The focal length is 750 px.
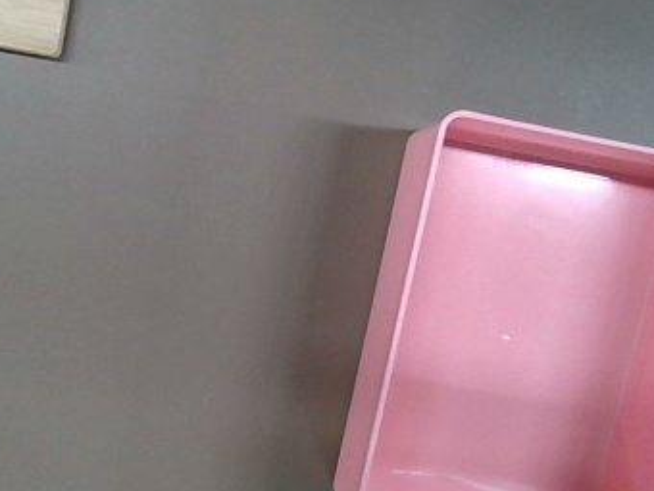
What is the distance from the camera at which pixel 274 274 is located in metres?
0.591

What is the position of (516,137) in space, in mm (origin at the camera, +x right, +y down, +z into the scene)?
(128, -74, 534)

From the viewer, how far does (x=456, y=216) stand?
608mm

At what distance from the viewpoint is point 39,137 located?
0.543 m

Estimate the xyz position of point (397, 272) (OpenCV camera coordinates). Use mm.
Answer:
(47, 19, 535)

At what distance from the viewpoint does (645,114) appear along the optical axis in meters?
0.627

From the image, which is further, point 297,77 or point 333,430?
point 333,430

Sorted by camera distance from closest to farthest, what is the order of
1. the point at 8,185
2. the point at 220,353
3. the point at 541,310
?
the point at 8,185 < the point at 220,353 < the point at 541,310

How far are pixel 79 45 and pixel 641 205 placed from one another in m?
0.460

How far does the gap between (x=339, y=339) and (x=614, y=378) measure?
23.3 centimetres

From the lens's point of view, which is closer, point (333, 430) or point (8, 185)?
point (8, 185)

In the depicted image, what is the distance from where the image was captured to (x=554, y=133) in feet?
1.631

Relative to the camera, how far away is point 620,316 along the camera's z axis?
2.116 feet

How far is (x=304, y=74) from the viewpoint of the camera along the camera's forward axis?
0.575 meters

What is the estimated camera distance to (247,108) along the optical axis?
0.570m

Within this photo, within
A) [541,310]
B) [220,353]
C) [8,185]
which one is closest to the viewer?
[8,185]

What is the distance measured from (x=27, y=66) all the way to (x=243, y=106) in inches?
6.53

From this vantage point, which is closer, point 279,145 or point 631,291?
point 279,145

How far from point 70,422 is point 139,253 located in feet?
0.490

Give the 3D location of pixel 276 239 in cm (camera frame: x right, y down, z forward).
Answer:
(-4.1, -0.5, 58.7)

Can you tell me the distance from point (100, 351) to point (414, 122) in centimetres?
30.5

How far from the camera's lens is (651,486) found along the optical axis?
23.91 inches

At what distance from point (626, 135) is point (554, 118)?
60mm
